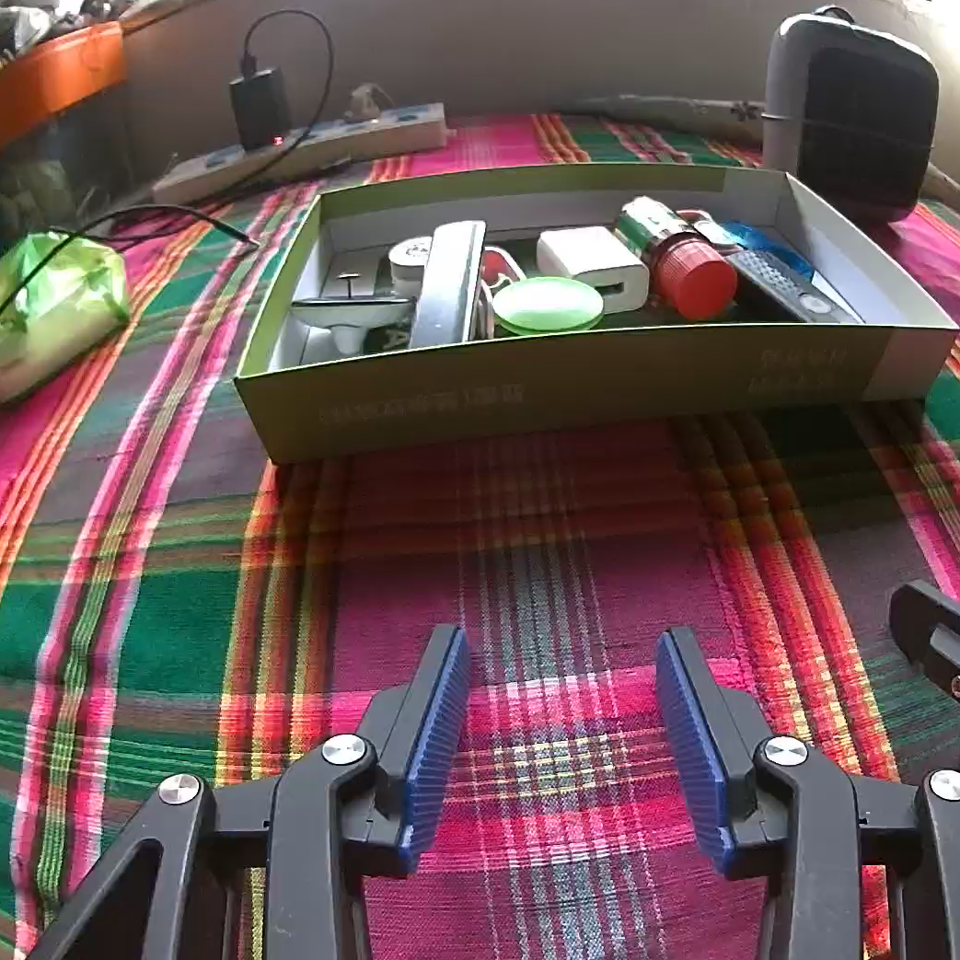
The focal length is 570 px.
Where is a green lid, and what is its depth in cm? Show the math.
Position in the image: (548, 305)
Endpoints: (492, 307), (603, 302)
Apparent span = √((603 - 492)² + (307 - 302)²) = 111 px
Physical span ≈ 3.3 cm
Depth = focal length · physical span / apparent span = 570 · 3.3 / 111 = 16.9 cm
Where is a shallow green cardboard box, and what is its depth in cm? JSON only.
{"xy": [580, 387], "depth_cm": 15.9}
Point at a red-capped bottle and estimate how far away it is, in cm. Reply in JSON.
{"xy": [681, 263], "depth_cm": 19.1}
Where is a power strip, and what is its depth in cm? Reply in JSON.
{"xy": [304, 148], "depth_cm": 34.8}
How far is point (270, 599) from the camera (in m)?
0.133
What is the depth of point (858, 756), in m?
0.108
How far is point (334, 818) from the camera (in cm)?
6.1
